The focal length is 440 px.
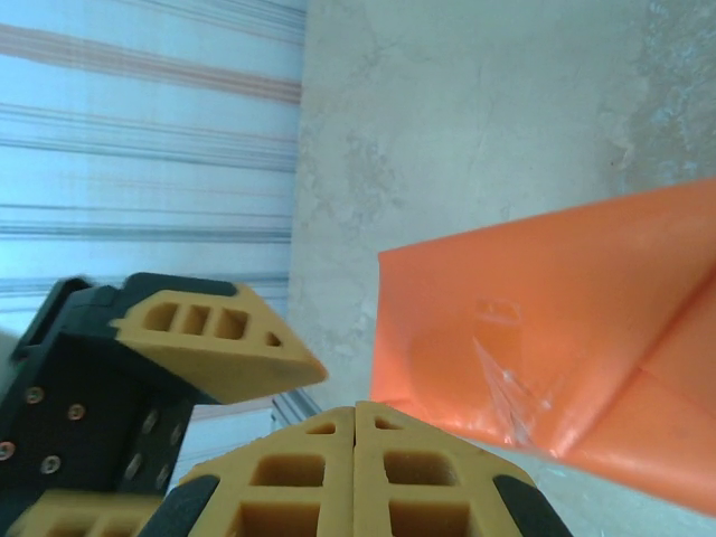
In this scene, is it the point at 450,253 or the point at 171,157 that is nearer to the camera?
the point at 450,253

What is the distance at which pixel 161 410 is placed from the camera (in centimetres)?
16.8

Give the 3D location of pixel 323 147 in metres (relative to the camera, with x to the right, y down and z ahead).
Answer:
(-0.042, -0.158, 0.586)

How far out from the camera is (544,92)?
0.293 metres

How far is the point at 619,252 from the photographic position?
10.3 cm

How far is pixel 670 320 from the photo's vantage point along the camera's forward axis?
0.092 metres

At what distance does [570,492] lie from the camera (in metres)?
0.282

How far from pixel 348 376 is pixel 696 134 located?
41.8 centimetres

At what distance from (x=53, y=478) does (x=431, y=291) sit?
0.134m

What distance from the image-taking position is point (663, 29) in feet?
0.755

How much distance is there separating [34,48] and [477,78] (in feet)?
1.706

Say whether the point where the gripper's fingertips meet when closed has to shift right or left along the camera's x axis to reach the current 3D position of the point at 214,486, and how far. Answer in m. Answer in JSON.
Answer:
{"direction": "left", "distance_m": 0.021}

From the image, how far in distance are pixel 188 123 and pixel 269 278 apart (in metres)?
0.264

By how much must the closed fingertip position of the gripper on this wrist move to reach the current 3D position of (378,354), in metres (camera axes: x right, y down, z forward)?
(0.009, 0.004, 0.093)

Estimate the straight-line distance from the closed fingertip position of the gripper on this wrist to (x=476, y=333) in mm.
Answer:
59

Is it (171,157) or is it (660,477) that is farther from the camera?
(171,157)

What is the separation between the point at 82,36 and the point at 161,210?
23.1cm

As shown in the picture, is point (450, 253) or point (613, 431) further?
point (450, 253)

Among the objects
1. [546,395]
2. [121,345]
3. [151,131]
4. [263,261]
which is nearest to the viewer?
[546,395]

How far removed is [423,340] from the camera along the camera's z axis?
16.0 cm

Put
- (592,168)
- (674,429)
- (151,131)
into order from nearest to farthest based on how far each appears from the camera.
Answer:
(674,429) → (592,168) → (151,131)

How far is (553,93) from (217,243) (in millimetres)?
526

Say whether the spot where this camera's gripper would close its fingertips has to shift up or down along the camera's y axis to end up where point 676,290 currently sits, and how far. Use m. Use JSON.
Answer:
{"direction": "up", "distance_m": 0.029}

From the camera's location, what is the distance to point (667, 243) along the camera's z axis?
0.311ft

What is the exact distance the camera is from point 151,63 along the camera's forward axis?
0.583m

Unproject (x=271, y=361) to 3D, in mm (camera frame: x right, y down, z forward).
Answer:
(-26, 29, 135)

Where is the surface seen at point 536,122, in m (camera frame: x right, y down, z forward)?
(0.123, -0.098, 0.299)
